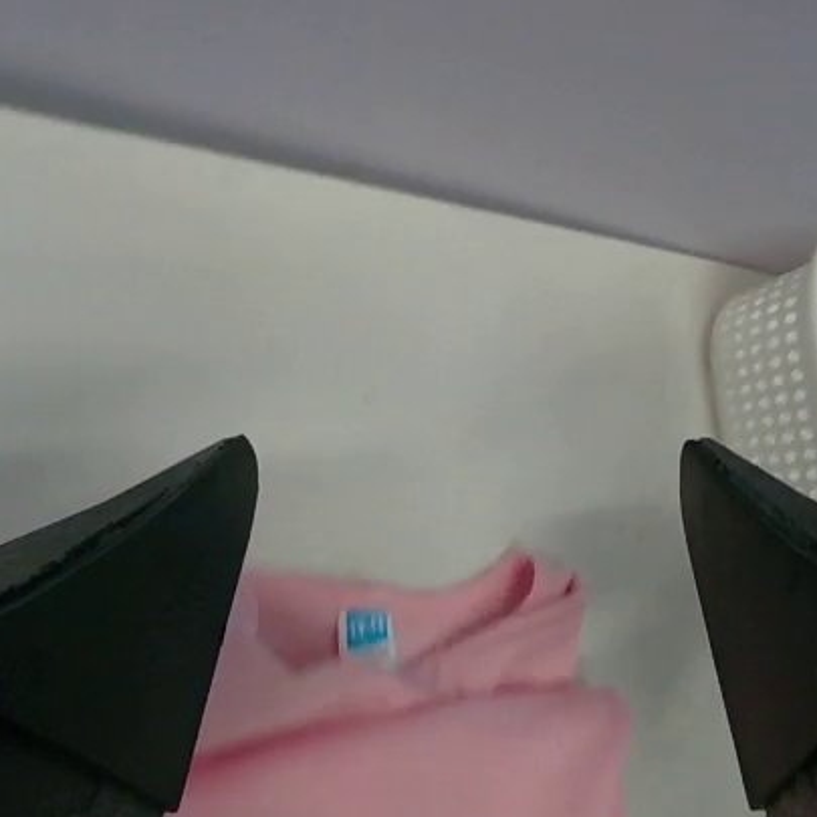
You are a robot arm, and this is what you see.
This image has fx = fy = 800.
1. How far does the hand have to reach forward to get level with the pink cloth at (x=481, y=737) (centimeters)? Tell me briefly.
0.7 cm or so.
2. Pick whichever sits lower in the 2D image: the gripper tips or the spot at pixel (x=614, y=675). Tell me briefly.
In the 2D image, the spot at pixel (x=614, y=675) appears lower than the gripper tips.
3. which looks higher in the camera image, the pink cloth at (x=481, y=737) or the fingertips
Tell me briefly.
The fingertips are higher in the camera image.
